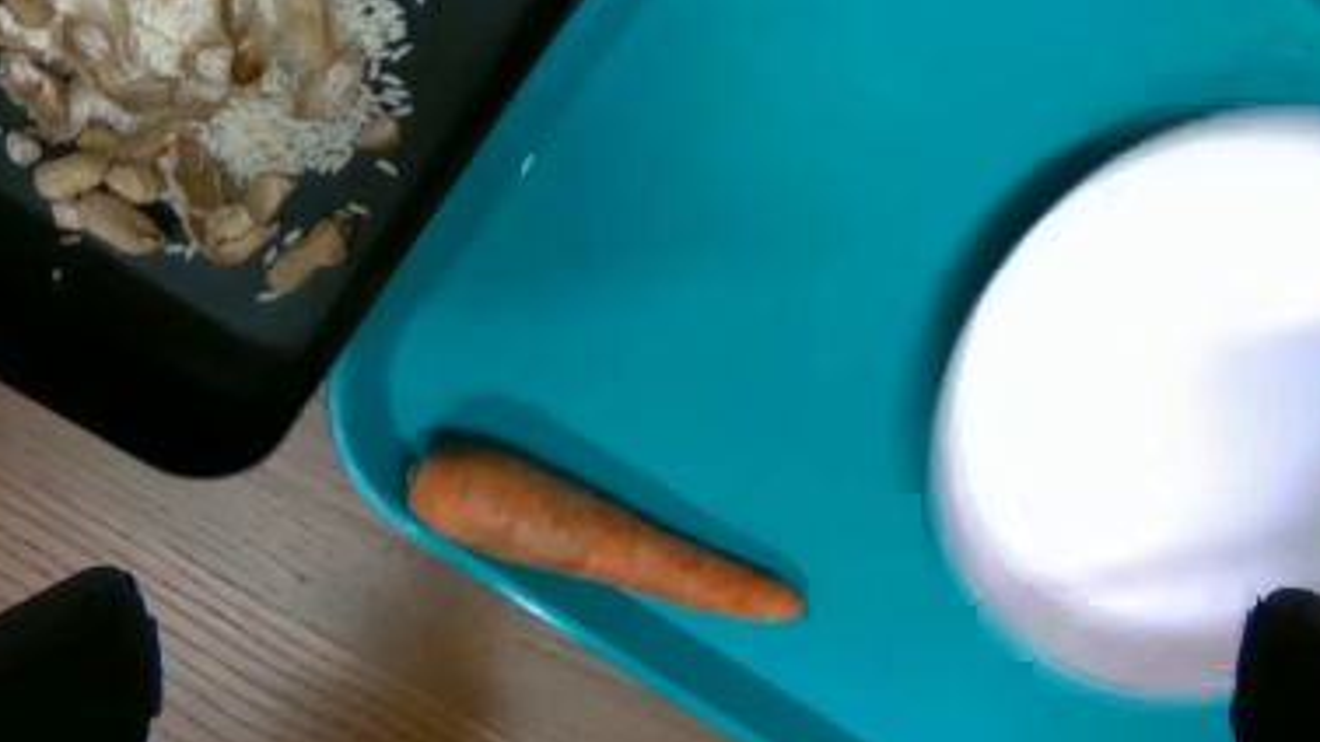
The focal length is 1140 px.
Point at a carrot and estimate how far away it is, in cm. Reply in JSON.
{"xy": [491, 502], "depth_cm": 31.7}
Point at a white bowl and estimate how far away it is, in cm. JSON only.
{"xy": [1237, 372], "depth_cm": 35.5}
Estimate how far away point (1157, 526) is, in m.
0.363
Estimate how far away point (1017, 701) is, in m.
0.380
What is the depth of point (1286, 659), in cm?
8.9
